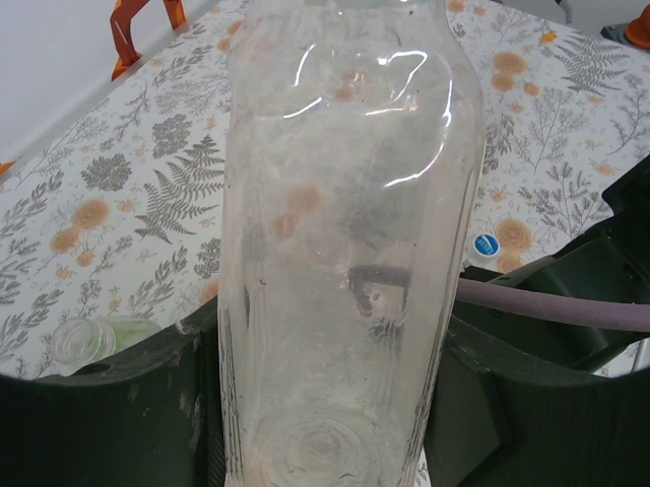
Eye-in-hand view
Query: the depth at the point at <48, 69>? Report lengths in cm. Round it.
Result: Maybe 51 cm.
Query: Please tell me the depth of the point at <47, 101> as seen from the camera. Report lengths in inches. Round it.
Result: About 21 in.
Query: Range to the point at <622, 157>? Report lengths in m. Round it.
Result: Looks like 0.48 m.
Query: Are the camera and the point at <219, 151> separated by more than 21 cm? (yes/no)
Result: yes
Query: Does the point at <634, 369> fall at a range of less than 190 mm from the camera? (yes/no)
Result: no
